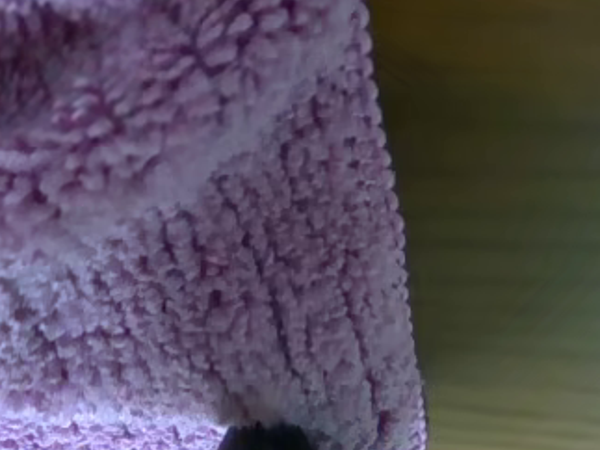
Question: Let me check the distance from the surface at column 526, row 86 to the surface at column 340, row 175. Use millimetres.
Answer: About 21 mm.

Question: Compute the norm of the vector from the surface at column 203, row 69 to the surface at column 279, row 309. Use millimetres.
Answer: Looks like 32 mm.

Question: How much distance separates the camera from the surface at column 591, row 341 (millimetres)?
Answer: 82 mm.

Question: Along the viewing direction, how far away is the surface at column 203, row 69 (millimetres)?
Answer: Maybe 61 mm.

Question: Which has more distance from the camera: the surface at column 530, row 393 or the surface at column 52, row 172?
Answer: I'd go with the surface at column 530, row 393.

